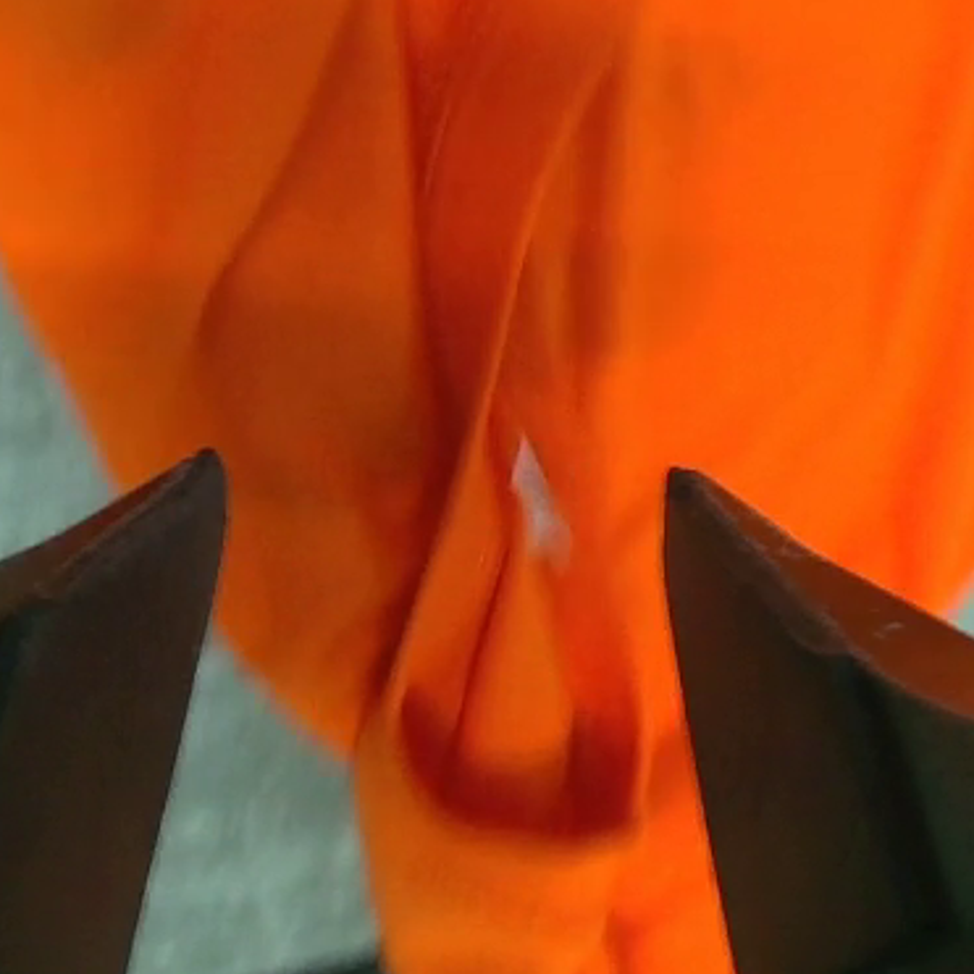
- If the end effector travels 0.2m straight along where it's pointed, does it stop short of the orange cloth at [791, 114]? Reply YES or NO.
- NO.
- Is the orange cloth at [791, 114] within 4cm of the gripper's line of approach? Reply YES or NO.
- NO.
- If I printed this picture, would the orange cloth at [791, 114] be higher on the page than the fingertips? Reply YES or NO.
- YES.
